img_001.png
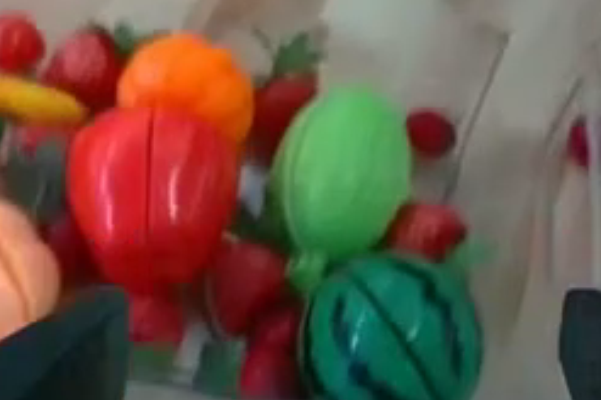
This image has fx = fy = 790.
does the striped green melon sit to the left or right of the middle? right
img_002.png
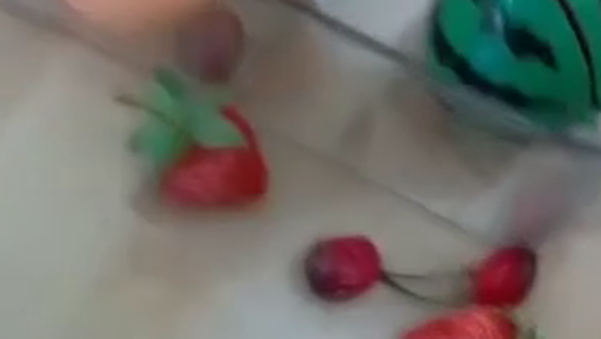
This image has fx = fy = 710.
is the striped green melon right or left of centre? right
